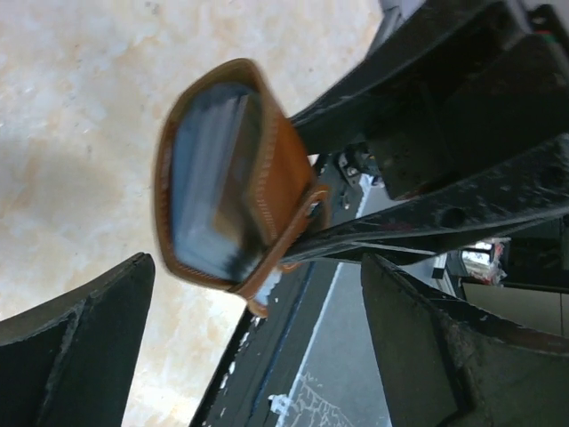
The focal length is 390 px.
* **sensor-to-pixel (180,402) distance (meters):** 0.35
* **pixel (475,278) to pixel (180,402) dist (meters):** 4.61
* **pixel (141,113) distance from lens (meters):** 0.31
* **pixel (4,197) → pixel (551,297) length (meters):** 4.98
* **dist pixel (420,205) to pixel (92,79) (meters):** 0.25
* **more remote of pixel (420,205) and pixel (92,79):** pixel (92,79)
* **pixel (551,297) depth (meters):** 4.16
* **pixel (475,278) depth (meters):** 4.37
